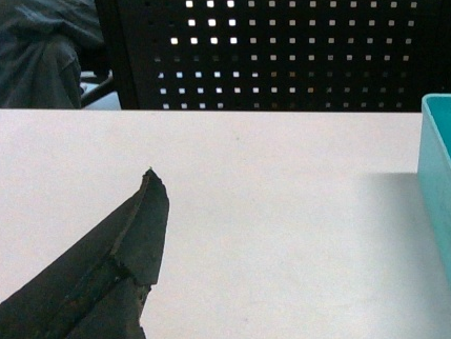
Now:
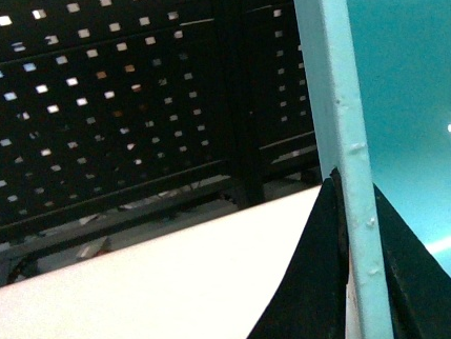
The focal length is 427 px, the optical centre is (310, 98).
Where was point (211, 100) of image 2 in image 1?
[420, 66]
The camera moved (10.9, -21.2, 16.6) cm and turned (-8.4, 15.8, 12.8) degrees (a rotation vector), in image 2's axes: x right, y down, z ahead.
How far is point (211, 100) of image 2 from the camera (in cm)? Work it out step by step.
Match in image 1: (420, 66)
Lens distortion: small
With the camera's turn undone = (420, 66) rotated by (8.4, -15.8, -12.8) degrees = (285, -7)
Shift in y = -7 - 100 = -107 px
Pixels from centre = -7 - 98 = -105 px
Depth = (focal length * move down - pixels from centre * move ahead) / shift = (427 * (-21.2) - (-105) * 16.6) / (-107) = (-9052.4 - (-1743)) / (-107) = -7309.4 / (-107) = 68.3 cm
